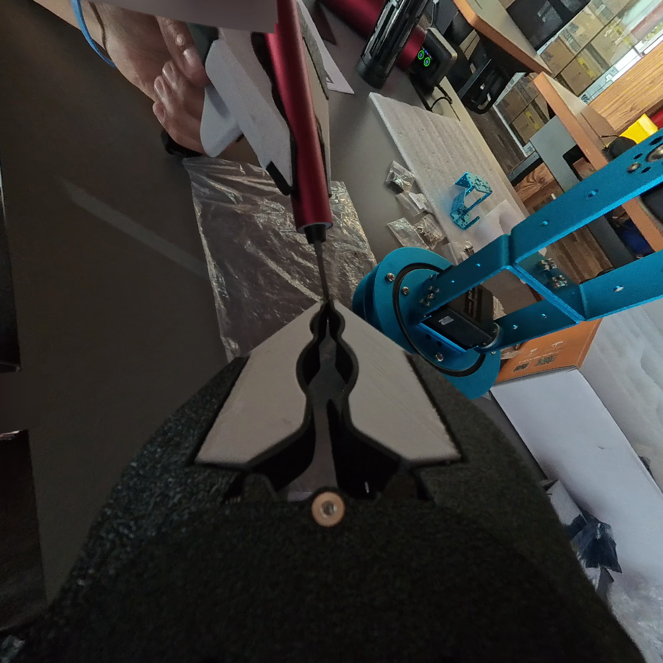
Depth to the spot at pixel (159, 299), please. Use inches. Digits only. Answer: 7.5
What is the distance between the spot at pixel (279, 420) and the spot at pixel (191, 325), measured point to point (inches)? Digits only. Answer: 5.9
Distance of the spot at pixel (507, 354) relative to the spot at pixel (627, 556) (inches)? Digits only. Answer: 8.4
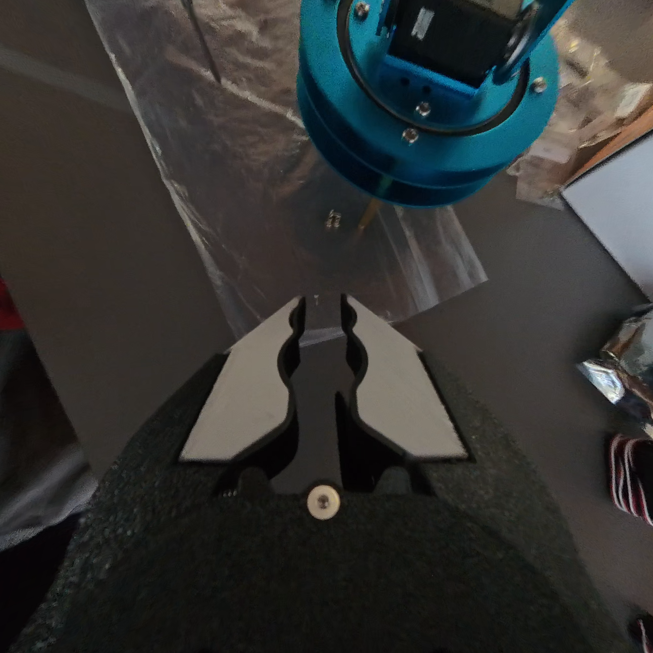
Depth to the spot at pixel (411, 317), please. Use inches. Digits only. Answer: 7.3
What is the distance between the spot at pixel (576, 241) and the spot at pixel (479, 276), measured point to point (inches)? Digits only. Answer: 3.5
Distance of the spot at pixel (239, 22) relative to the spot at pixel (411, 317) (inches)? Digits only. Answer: 9.3
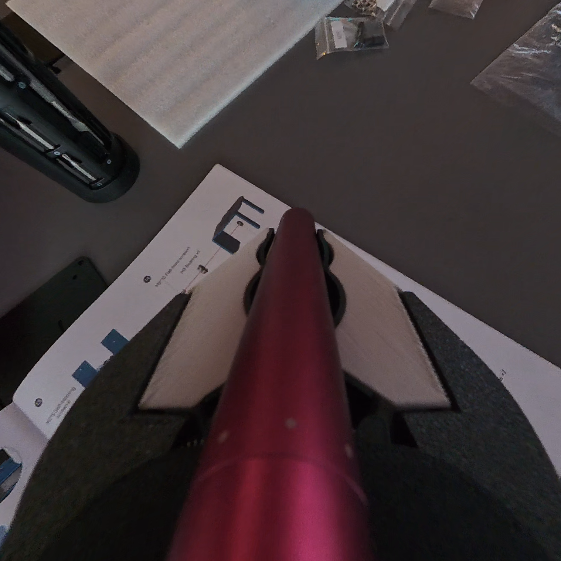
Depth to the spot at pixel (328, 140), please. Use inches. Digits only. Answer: 8.9
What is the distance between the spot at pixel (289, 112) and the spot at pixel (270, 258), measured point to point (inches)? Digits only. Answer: 7.4
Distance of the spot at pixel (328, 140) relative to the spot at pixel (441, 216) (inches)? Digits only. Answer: 4.1
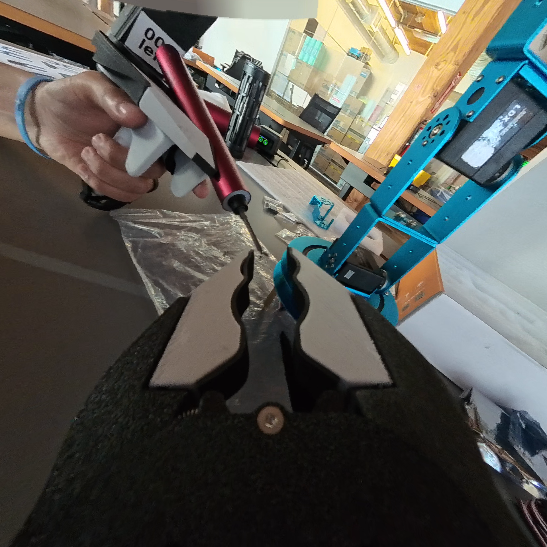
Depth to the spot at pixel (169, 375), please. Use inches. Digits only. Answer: 2.6
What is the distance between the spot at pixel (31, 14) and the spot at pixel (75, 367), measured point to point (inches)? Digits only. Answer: 45.3
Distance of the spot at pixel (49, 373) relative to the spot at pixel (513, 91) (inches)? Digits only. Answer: 11.6
